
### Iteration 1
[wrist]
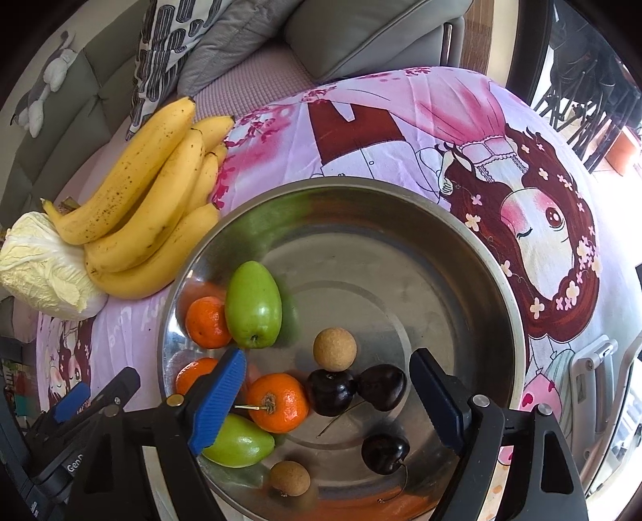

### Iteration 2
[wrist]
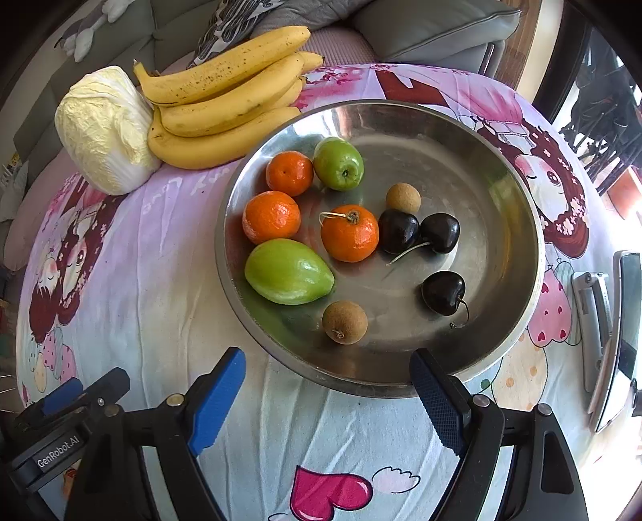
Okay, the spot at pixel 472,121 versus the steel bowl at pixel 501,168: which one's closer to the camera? steel bowl at pixel 501,168
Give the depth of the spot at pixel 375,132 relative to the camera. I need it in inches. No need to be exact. 8
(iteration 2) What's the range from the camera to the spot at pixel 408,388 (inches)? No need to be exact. 4
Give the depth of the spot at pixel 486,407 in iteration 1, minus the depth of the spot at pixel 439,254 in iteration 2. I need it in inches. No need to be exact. -4
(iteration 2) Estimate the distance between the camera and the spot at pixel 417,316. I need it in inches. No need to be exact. 6
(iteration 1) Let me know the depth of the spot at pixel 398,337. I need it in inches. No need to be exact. 6
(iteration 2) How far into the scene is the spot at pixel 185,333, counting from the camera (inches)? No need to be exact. 7
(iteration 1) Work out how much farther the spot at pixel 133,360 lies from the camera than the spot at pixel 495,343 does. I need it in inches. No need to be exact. 3
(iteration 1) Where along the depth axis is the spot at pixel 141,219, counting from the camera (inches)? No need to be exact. 6
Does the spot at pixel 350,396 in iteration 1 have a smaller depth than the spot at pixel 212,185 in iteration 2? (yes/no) Yes
